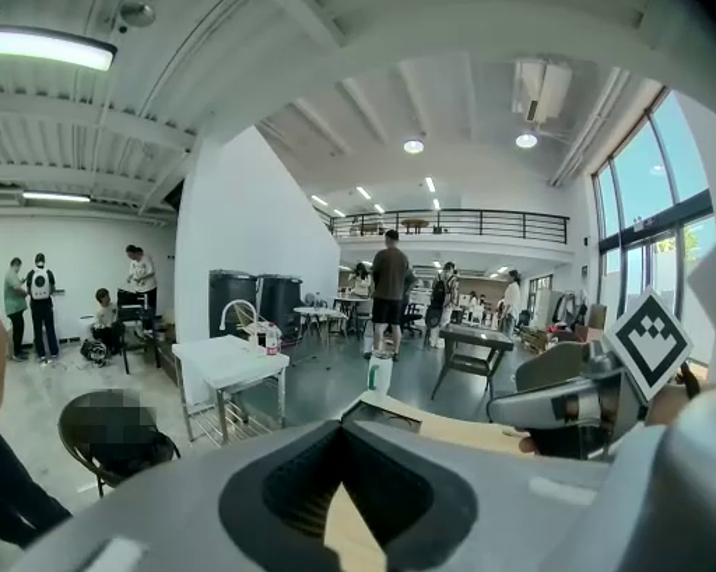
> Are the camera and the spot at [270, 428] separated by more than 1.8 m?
no
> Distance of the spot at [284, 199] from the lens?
about 3.48 m
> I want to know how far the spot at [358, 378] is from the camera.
about 2.13 m
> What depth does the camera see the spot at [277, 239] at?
about 3.29 m
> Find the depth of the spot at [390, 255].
about 2.65 m
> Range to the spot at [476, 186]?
about 5.91 m
